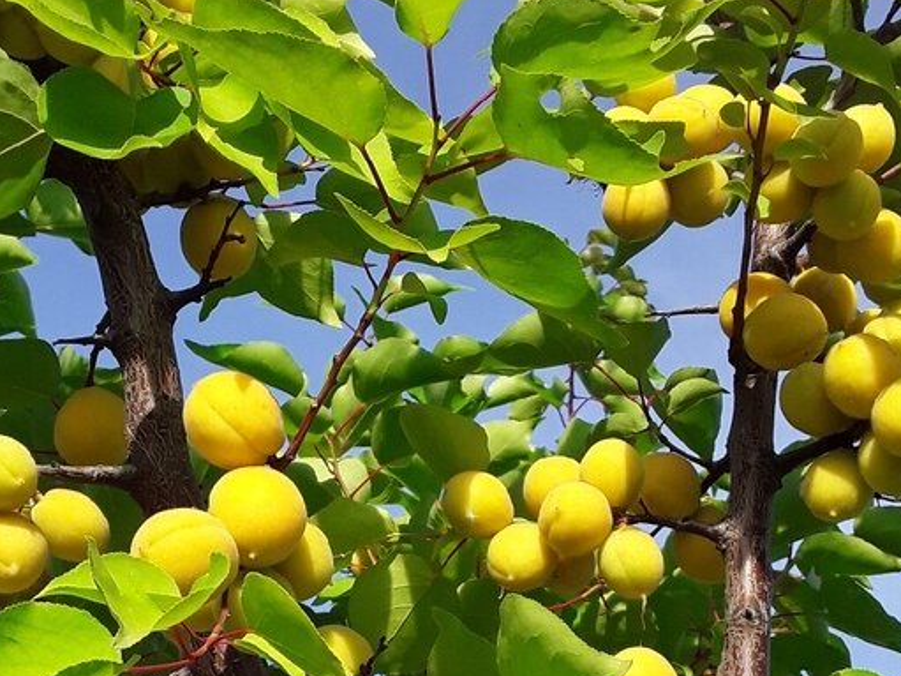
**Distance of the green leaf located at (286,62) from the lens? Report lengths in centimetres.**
68.7 centimetres

